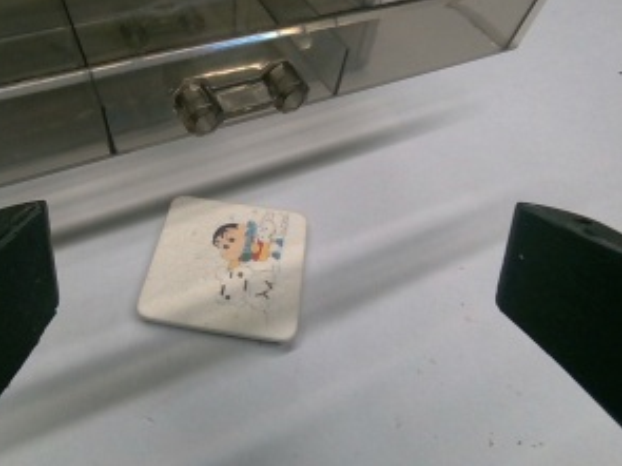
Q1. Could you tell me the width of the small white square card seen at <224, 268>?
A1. 5.9 centimetres.

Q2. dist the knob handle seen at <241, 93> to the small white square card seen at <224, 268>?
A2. 7.6 centimetres.

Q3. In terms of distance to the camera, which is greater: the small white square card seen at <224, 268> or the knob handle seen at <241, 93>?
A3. The small white square card.

